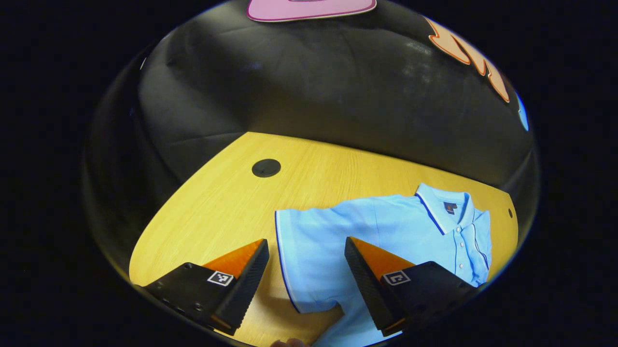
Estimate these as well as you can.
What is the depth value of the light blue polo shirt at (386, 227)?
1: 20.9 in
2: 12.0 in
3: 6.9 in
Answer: 3
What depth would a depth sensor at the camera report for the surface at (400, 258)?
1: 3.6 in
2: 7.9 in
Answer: 1
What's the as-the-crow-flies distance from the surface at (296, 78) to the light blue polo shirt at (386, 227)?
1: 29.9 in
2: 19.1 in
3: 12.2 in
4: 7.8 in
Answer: 3
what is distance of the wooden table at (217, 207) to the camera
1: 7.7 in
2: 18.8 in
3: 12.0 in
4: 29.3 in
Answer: 1
